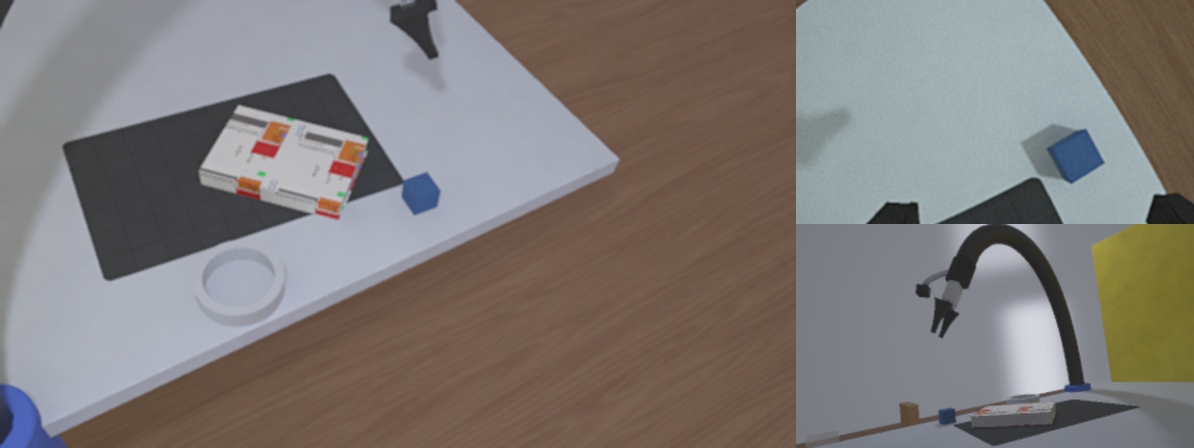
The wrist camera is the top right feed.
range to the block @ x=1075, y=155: 10.4 inches.
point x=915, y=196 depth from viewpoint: 11.6 inches.
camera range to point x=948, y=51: 12.0 inches.
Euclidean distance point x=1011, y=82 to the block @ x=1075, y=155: 3.5 inches.
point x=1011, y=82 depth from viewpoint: 11.9 inches.
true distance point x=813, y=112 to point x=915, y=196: 5.2 inches.
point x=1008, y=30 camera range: 12.1 inches.
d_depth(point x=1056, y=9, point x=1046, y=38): 29.4 inches.
